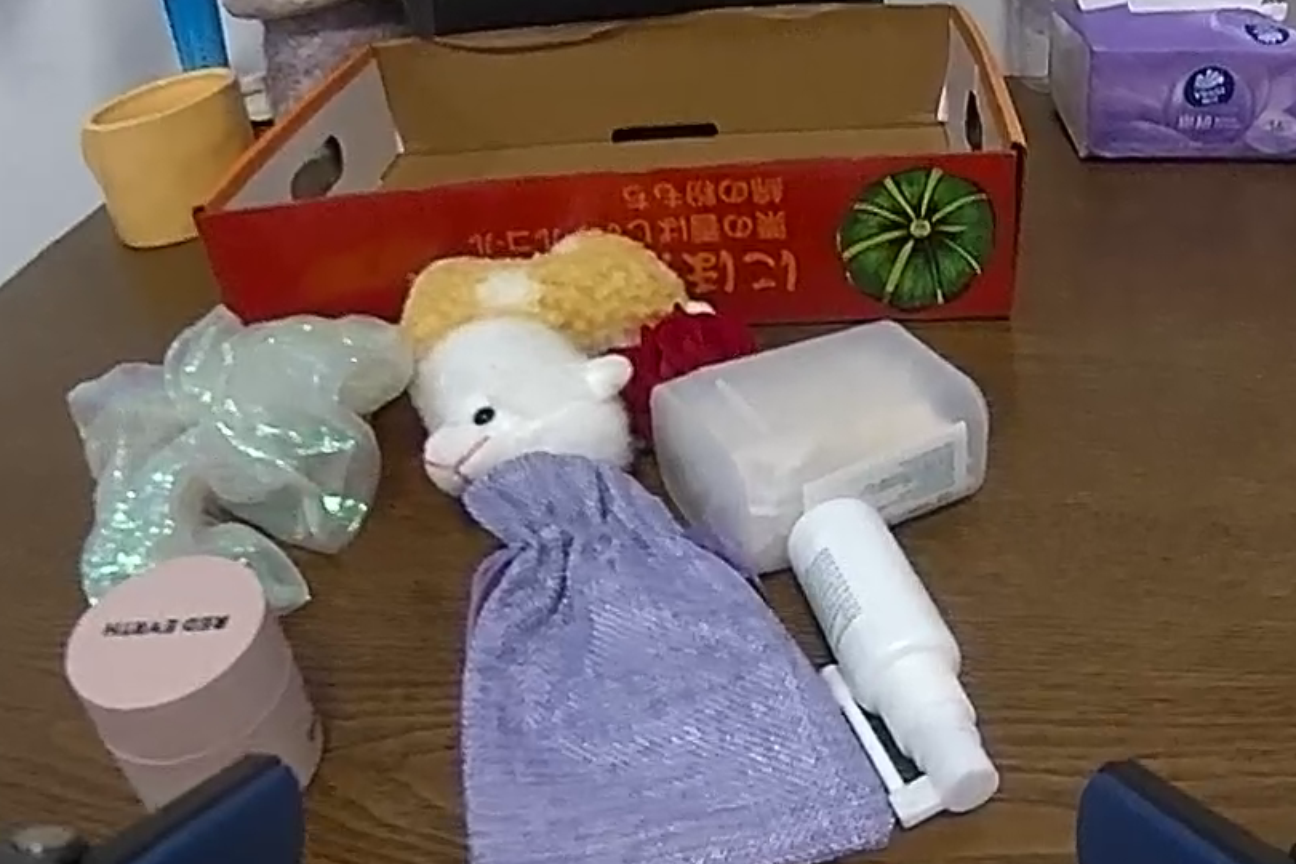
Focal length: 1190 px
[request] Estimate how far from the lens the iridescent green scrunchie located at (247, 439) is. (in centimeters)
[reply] 35.3
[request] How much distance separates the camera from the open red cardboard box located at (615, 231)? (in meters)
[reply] 0.445
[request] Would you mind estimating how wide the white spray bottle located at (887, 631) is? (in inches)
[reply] 1.2
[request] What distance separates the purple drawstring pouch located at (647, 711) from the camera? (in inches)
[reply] 11.6
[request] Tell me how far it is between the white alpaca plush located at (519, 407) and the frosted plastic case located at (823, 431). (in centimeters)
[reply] 9.0
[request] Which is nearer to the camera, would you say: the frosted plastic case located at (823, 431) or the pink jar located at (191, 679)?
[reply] pink jar
